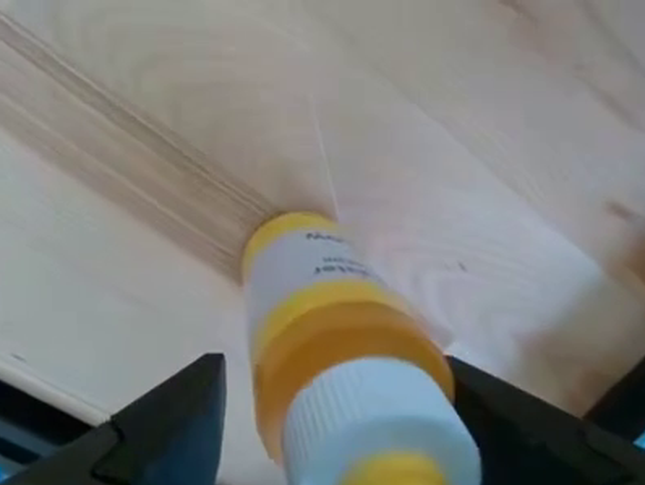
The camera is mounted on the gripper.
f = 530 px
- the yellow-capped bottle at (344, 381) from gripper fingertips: 3.5 cm
